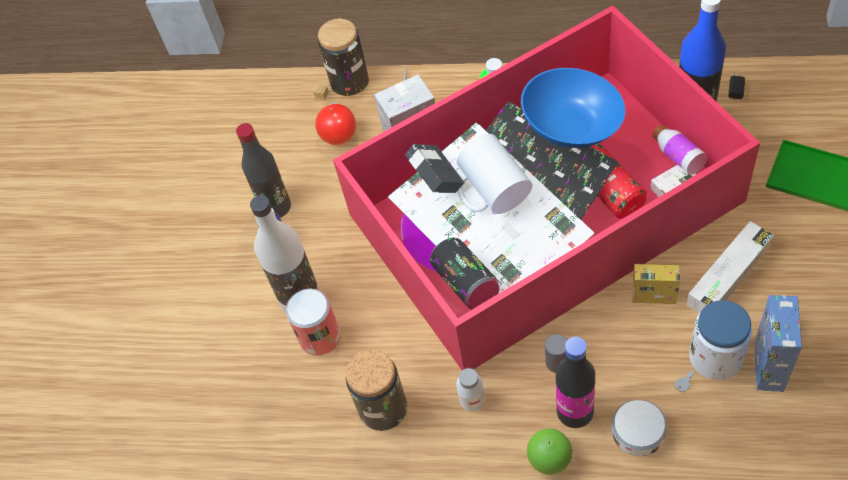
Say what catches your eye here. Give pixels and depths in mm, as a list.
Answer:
- jar [343, 57]: 2033 mm

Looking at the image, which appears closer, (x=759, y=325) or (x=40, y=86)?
(x=759, y=325)

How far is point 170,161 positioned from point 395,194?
51.8 cm

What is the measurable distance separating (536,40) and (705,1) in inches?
54.55

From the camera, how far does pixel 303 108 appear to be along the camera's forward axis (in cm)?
212.9

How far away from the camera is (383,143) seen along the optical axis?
185.8 centimetres

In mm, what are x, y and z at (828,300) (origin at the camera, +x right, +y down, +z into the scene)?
(677, 101, 1764)

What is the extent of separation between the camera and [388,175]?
6.341 feet

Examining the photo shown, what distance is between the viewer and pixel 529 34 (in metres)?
3.136

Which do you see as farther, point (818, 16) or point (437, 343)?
point (818, 16)

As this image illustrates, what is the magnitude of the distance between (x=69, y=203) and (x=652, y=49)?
114.9cm

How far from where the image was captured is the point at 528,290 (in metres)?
1.672

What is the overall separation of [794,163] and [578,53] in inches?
17.42

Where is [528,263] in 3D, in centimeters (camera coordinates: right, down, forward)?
(17.6, 4.0, 178.0)

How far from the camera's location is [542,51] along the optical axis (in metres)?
1.918

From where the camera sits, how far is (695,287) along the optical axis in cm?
176.0

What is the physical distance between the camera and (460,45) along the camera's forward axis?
314.4 cm
